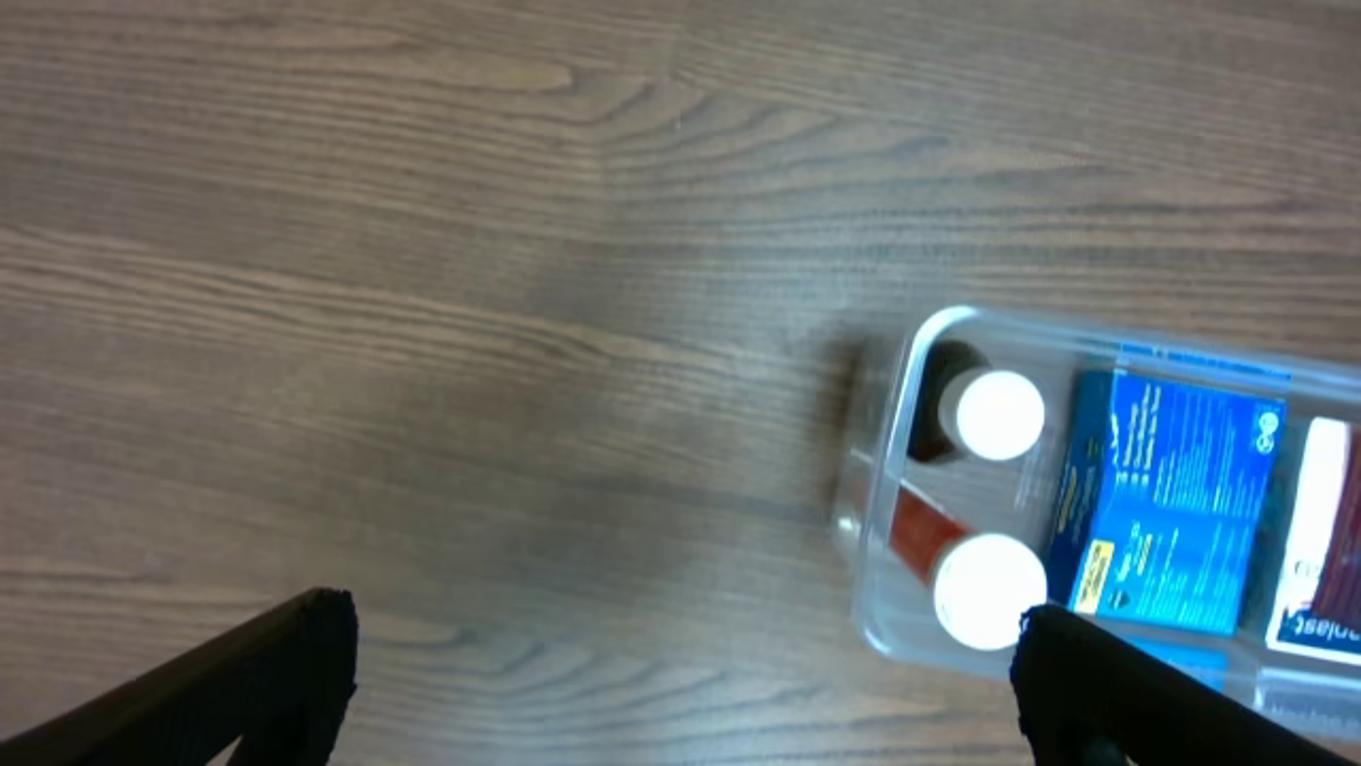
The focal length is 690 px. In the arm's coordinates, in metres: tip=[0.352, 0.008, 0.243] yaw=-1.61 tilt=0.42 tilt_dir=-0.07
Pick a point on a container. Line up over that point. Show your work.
Container: pixel (994, 492)
Spot straight below the gripper: (672, 433)
Gap right in the picture ~ 0.161 m
Gap up in the picture ~ -0.028 m
Picture right, in the arm's axes = (cos(yaw), sin(yaw)) = (cos(-1.61), sin(-1.61)) = (-0.039, -0.999)
Picture up, in the arm's axes = (-sin(yaw), cos(yaw)) = (0.999, -0.039)
Move = gap right * picture right + gap up * picture up = 0.161 * (-0.039, -0.999) + (-0.028) * (0.999, -0.039) = (-0.034, -0.160) m
New position = tip + move = (0.352, 0.008) + (-0.034, -0.160) = (0.318, -0.152) m
Length of the move = sqrt((-0.034)**2 + (-0.160)**2) = 0.164 m
Lined up before moving (within 0.02 m)? 0.164 >= 0.02, so no
